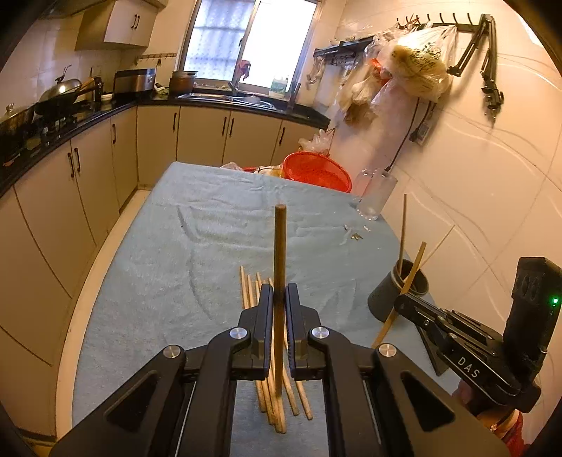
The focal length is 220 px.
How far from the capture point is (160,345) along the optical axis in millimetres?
225

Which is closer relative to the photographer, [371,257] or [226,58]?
[371,257]

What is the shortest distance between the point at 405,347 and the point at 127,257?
1.727 feet

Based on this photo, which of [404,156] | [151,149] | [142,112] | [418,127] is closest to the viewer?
[418,127]

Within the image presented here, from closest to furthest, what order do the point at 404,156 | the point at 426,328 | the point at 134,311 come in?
1. the point at 426,328
2. the point at 134,311
3. the point at 404,156

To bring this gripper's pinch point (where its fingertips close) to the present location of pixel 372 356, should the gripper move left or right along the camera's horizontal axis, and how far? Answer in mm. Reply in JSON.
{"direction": "right", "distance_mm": 35}

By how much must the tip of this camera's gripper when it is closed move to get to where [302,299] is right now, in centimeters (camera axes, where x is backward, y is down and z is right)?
(-22.2, 7.5, 4.0)

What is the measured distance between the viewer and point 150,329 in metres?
0.236

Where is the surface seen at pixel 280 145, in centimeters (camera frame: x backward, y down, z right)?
(-151.0, -65.5, 0.9)

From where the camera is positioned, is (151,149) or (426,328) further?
(151,149)

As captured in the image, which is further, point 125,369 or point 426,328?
point 125,369

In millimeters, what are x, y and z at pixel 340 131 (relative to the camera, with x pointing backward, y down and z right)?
(-1245, -664, 400)

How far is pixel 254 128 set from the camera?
1.400 m

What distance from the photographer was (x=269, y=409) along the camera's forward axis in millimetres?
199

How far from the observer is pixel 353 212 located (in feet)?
2.108

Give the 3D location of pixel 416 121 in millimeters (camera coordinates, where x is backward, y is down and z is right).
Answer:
(-622, -432, 526)

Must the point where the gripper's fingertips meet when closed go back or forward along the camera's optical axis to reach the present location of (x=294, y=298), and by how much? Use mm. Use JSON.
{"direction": "back", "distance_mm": 27}

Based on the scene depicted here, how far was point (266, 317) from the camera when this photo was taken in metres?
0.089

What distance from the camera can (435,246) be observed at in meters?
0.558

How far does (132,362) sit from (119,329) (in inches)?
2.09

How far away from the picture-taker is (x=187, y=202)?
0.460m

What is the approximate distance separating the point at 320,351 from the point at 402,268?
0.351 meters

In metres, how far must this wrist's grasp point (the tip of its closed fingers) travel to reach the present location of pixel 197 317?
0.203

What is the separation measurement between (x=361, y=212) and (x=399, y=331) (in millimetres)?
403

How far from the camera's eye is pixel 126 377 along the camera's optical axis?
0.563 feet

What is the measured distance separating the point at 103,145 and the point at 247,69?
1182 millimetres

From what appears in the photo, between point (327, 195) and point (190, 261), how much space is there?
19.10 inches
